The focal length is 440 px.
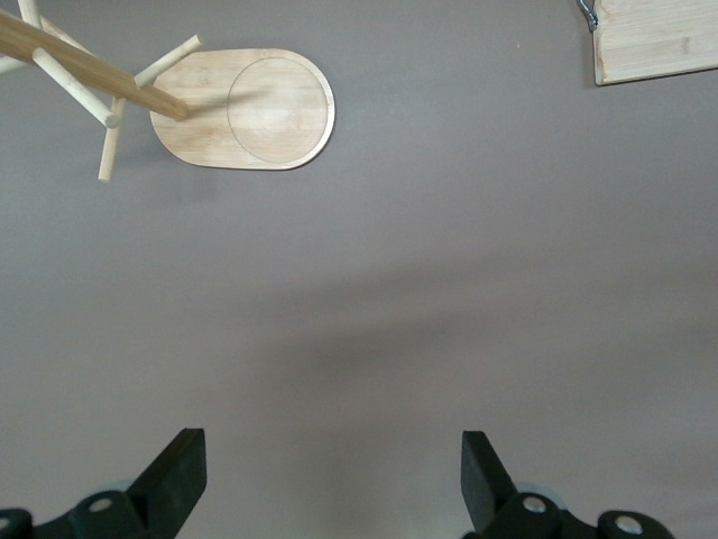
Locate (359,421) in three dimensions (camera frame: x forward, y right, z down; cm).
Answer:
(59.5, -0.4, 20.2)

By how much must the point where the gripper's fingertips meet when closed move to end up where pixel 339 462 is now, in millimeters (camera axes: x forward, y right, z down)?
(443, -22, 201)

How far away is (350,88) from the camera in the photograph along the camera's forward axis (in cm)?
51.4

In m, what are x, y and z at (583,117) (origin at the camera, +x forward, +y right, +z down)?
(0.520, 0.267, -0.189)

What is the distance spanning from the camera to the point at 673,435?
600 millimetres

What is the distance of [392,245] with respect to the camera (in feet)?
1.803

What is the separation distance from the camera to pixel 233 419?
1.950 feet

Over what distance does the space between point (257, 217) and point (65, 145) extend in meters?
0.247

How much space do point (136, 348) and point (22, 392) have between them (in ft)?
0.563

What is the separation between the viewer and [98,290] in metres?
0.559

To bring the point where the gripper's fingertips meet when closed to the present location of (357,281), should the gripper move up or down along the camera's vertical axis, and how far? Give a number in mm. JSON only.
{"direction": "up", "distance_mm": 53}

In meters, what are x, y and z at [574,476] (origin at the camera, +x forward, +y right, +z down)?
(0.612, 0.302, 0.287)

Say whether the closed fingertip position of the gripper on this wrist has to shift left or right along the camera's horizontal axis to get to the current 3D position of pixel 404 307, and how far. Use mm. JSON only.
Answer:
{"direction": "right", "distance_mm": 65}

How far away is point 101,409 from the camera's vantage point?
1.937 ft

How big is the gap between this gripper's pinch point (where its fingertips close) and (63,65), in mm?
318

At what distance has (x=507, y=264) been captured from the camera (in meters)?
0.555

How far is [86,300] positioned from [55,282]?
0.147ft

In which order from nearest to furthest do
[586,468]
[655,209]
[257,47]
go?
[257,47] → [655,209] → [586,468]

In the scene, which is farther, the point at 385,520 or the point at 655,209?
the point at 385,520

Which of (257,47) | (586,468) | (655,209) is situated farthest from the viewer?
(586,468)

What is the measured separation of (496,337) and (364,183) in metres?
0.264

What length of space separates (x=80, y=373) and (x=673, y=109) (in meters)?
0.826

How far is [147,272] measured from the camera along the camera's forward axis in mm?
555

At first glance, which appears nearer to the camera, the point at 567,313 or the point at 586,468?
the point at 567,313

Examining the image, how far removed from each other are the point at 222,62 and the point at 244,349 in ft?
1.160

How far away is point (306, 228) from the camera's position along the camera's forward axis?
0.545 m
